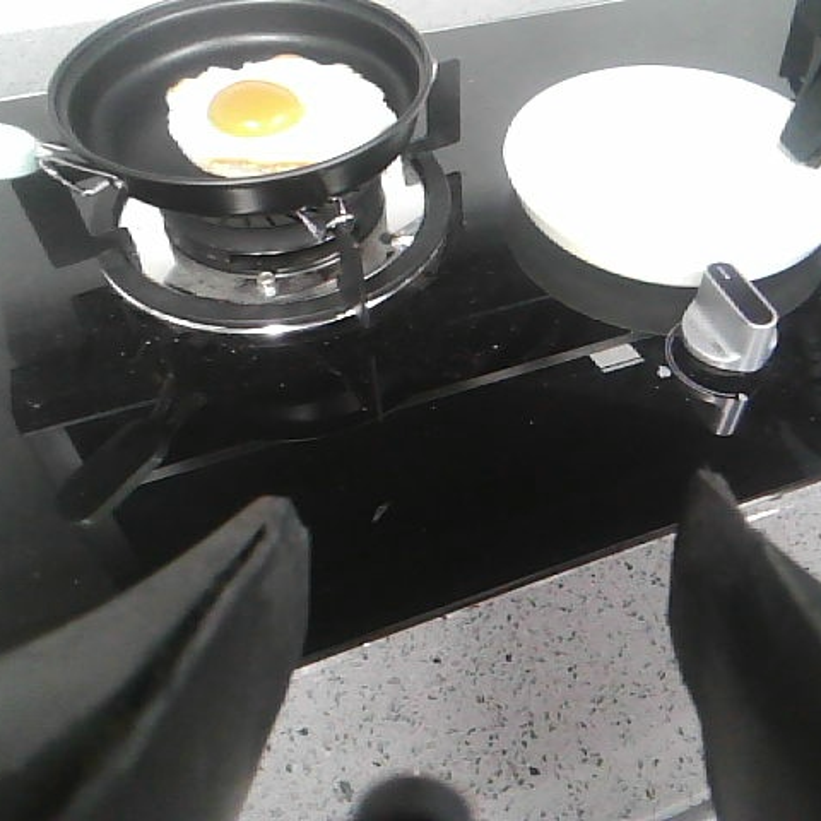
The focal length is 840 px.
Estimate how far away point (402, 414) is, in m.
0.354
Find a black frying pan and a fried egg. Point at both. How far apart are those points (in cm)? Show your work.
Black frying pan: at (106, 93), depth ≈ 39.0 cm
Fried egg: at (286, 112), depth ≈ 37.4 cm
Difference across the image ≈ 8.7 cm
Depth difference = 39.0 - 37.4 = 1.6 cm
Total distance = √(difference across the image² + depth difference²) = √(8.7² + 1.6²) = 8.8 cm
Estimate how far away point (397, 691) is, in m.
0.280
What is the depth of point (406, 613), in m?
0.294
